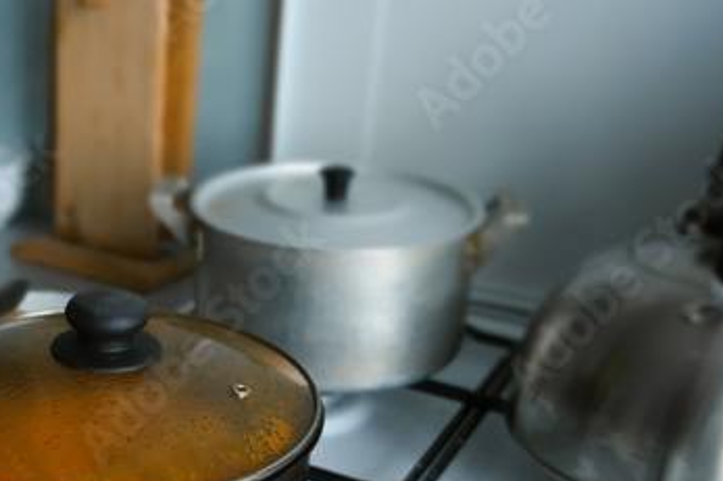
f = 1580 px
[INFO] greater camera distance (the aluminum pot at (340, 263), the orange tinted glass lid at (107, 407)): the aluminum pot
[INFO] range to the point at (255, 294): 112 cm
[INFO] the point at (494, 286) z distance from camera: 135 cm
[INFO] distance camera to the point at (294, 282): 111 cm
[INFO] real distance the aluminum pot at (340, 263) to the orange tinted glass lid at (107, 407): 23 cm
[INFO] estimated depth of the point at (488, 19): 125 cm
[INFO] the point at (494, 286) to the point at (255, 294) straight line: 31 cm
